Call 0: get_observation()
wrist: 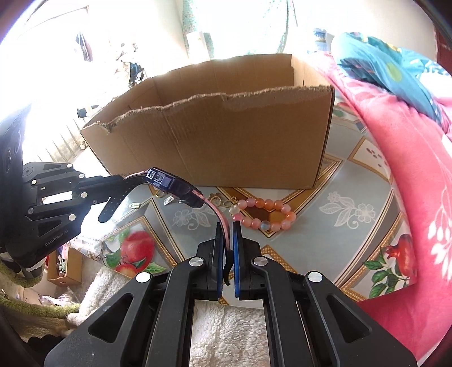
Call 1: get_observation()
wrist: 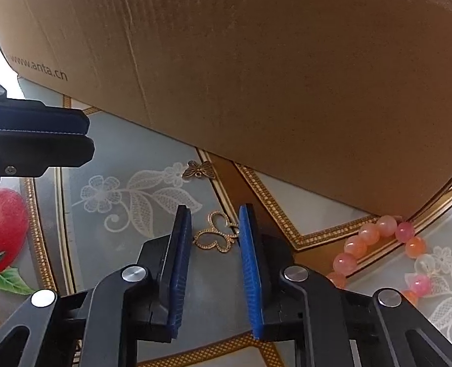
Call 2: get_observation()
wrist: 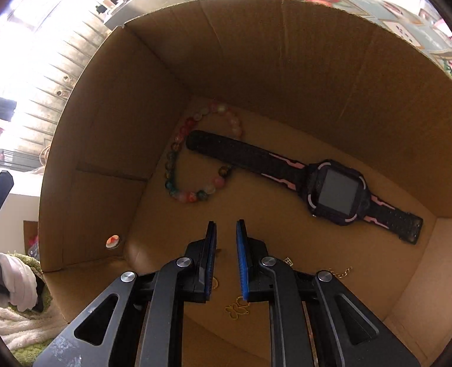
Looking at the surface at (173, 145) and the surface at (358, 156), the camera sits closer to the surface at (358, 156).
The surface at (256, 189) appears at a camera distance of 0.149 meters.
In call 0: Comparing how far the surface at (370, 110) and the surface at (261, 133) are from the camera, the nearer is the surface at (261, 133).
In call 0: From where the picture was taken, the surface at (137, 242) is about 0.185 meters away.
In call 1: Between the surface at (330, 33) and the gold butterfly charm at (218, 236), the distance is 0.092 meters.
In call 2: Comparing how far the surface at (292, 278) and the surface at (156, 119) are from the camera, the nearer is the surface at (292, 278).
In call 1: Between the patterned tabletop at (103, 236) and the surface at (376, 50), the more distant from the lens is the patterned tabletop at (103, 236).
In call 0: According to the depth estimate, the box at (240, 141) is 0.164 meters from the camera.
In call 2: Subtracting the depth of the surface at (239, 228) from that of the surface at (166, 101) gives 0.043 meters.
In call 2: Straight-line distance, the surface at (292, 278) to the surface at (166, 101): 0.168 meters.
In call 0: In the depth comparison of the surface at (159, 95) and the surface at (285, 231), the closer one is the surface at (285, 231).
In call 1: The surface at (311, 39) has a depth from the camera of 0.078 meters.
